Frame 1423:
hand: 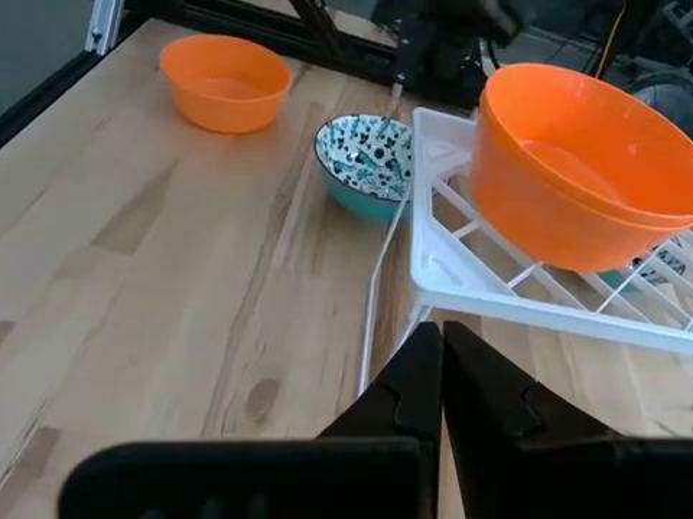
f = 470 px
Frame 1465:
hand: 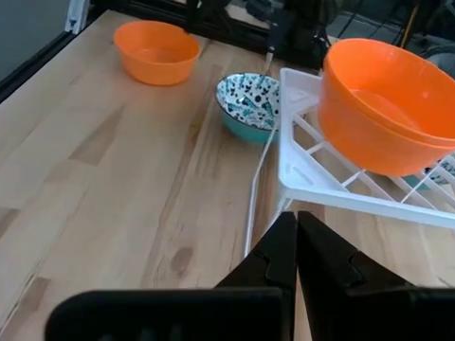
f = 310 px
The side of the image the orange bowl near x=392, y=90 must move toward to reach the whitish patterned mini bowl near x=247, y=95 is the left.
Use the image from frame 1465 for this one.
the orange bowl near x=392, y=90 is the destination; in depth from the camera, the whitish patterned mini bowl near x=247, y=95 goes closer
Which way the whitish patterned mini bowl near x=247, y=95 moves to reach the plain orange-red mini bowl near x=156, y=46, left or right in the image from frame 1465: left.
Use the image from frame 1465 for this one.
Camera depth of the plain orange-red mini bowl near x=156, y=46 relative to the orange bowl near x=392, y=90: farther.
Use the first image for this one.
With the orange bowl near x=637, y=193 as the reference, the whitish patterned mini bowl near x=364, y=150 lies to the left in the picture.
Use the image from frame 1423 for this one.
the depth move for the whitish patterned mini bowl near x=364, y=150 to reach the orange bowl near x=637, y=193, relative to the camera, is closer
